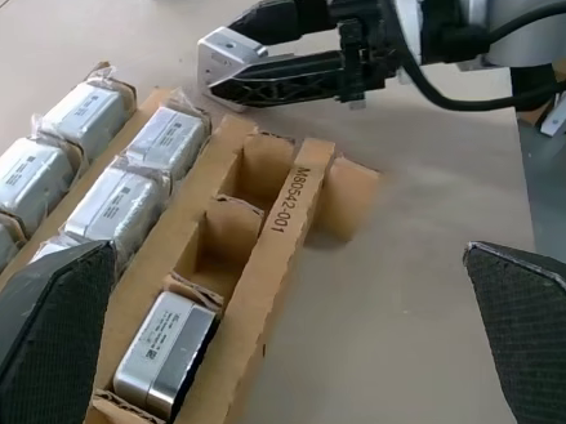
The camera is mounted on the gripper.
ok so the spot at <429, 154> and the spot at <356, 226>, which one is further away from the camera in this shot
spot at <429, 154>
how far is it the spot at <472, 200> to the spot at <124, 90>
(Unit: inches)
7.8
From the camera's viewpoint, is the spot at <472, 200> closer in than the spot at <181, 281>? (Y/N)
N
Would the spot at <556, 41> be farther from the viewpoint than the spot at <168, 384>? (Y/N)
Y
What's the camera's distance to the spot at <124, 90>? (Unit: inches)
10.0
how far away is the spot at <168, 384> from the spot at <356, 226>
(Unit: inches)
5.1
